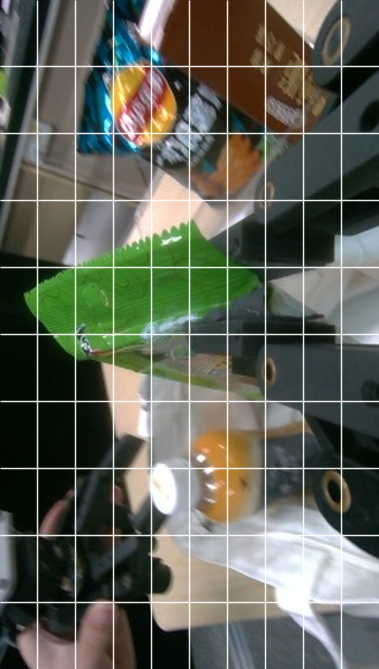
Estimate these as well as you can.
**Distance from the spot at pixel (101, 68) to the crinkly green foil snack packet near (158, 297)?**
283 millimetres

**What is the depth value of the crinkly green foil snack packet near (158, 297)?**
102 millimetres

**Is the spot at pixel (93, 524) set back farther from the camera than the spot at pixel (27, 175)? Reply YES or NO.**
NO

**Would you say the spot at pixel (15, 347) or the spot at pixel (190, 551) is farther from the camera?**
the spot at pixel (15, 347)

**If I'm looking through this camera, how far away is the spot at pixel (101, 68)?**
281 millimetres

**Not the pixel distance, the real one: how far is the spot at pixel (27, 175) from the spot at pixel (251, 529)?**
1729 millimetres

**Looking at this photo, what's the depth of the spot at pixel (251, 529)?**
250 millimetres

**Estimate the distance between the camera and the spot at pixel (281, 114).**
253 millimetres

